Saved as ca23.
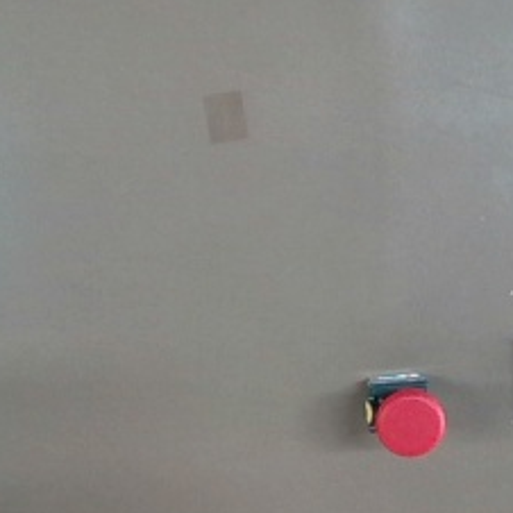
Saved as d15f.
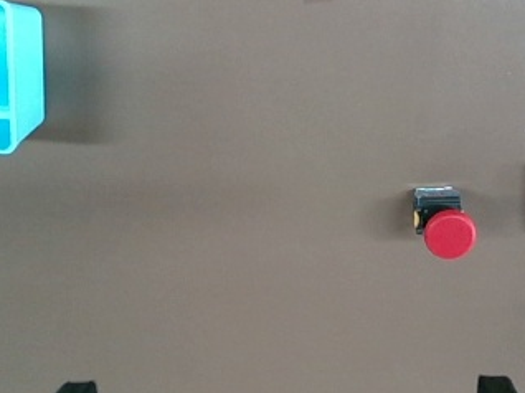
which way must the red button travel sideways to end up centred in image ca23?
left

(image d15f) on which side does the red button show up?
right

